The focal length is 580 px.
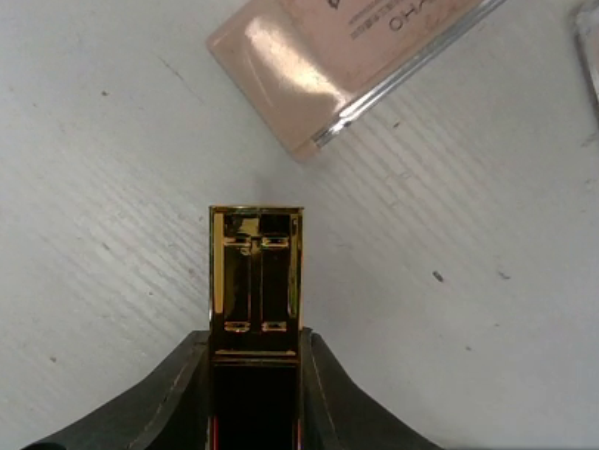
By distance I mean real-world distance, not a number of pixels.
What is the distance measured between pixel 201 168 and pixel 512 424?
14.0 centimetres

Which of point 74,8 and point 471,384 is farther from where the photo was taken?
point 471,384

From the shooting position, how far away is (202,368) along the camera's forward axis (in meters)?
0.119

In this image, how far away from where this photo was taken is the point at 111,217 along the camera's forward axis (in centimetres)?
18.8

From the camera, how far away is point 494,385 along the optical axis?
0.199 meters

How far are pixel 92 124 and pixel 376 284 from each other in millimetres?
105

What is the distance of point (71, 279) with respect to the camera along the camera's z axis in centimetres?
19.1

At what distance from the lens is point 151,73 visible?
0.596ft

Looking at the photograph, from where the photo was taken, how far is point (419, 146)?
0.187m

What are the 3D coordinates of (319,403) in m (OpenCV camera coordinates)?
(0.003, 0.029, 0.093)

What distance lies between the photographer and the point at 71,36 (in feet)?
0.589

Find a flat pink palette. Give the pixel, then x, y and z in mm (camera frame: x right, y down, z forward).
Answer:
[396,21], at (28, -58, 173)

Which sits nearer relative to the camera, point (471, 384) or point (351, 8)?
point (351, 8)

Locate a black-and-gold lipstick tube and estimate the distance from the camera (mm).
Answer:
(255,304), 136 mm

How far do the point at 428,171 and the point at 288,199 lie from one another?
0.046 m

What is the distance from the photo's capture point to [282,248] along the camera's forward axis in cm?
13.6

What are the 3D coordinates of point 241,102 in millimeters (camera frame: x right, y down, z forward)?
(-18, -38, 184)

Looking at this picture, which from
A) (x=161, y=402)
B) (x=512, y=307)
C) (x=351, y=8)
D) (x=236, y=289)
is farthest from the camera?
(x=512, y=307)

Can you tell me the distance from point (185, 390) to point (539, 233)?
138 millimetres
